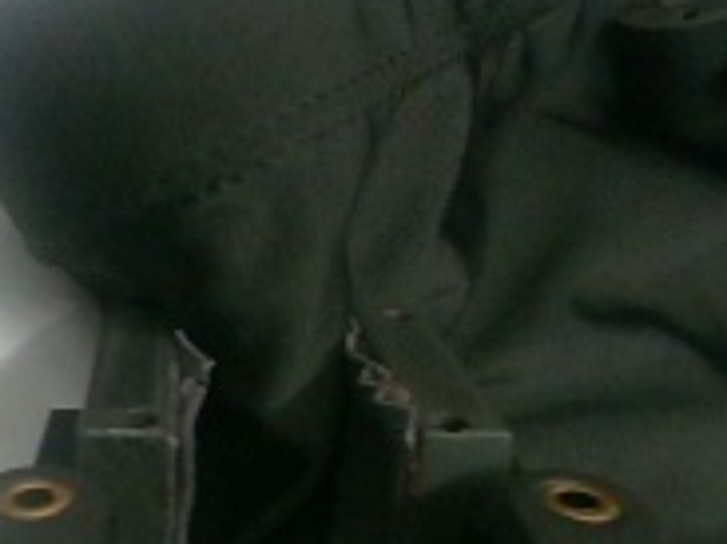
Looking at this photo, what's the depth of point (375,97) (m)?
0.127 metres
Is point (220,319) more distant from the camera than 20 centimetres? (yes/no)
No
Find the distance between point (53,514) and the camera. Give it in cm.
6.5 centimetres
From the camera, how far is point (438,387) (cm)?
8.6 centimetres
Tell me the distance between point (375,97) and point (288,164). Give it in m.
0.028 metres
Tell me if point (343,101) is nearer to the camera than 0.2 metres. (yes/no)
Yes
